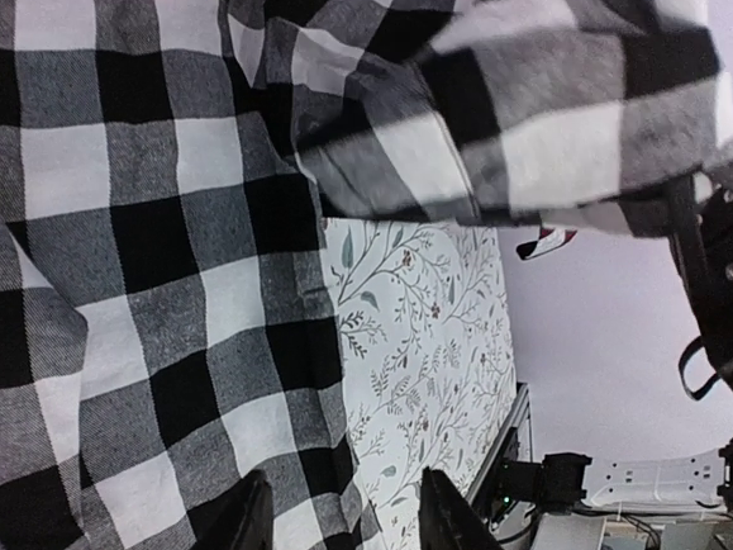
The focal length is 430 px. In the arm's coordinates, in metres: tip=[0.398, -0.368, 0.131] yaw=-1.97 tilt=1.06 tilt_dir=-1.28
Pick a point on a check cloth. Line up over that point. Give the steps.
Check cloth: at (142, 354)
Spot straight below the gripper: (123, 412)
Gap right in the image ≈ 0.009 m
Gap up in the image ≈ 0.025 m
Image right, in the arm's axes = (cos(yaw), sin(yaw)) = (cos(-1.97), sin(-1.97)) = (-0.389, -0.921)
Image up, in the arm's axes = (-sin(yaw), cos(yaw)) = (0.921, -0.389)
Move = gap right × image right + gap up × image up = 0.009 × (-0.389, -0.921) + 0.025 × (0.921, -0.389) = (0.020, -0.018) m
Goal = tip + move = (0.398, -0.368) + (0.020, -0.018) = (0.418, -0.386) m
Distance to move = √(0.020² + (-0.018)²) = 0.027 m
Already lined up (within 0.02 m)? 0.027 ≥ 0.02, so no
